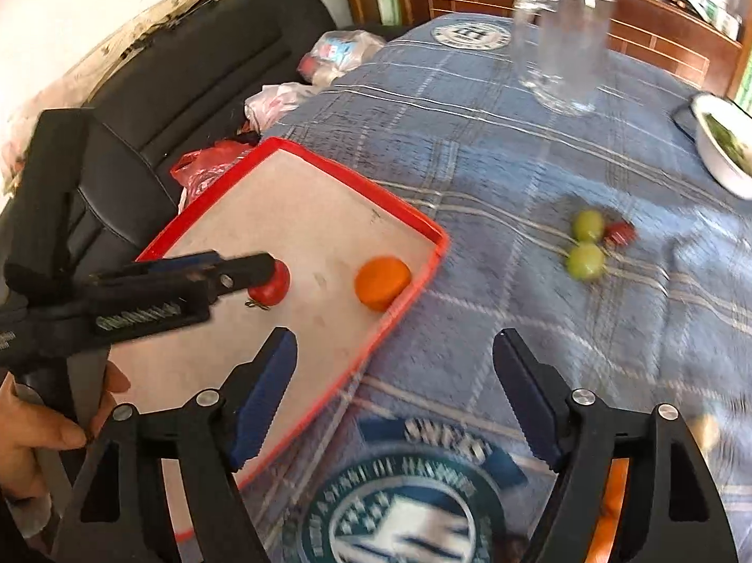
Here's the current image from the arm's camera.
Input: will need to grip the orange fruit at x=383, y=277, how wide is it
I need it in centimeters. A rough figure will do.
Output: about 3 centimeters
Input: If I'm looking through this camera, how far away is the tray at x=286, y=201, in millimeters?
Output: about 272 millimeters
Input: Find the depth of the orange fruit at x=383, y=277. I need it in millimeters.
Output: about 194 millimeters
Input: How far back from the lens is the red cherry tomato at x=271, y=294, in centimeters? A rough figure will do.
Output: about 20 centimeters
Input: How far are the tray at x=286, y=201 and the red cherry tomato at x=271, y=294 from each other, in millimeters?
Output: about 99 millimeters
